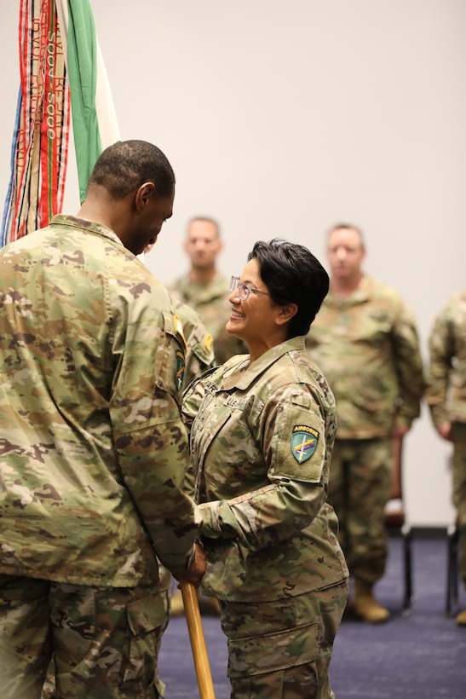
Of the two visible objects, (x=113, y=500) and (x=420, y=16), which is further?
(x=420, y=16)

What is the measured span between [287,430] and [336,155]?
7.73 meters

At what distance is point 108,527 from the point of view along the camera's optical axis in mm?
3289

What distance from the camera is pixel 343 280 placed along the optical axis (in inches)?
328

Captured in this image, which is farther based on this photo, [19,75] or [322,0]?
[322,0]

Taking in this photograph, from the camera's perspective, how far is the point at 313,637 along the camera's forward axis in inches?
154

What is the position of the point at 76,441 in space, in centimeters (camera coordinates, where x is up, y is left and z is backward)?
(-18, 30, -329)

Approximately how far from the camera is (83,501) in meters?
3.26

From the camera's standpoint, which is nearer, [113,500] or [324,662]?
[113,500]

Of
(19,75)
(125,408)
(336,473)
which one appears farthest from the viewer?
(336,473)

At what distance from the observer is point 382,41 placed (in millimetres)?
10938

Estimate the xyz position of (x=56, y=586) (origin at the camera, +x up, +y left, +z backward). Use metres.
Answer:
(-0.46, 0.34, -3.31)

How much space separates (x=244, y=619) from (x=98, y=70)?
4.76 feet

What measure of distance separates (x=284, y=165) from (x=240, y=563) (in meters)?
7.66

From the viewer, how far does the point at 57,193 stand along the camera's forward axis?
4.53 meters

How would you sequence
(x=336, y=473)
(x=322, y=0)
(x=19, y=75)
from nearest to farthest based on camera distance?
(x=19, y=75) < (x=336, y=473) < (x=322, y=0)

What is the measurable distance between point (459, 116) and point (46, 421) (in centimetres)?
828

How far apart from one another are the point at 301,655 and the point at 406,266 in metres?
7.61

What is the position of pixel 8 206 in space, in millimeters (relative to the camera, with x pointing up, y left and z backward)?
(377, 593, -4473)

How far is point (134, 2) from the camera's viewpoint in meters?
9.69

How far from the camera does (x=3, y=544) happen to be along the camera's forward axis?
10.6 feet

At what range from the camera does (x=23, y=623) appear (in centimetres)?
331

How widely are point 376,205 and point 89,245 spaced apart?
8.01 meters
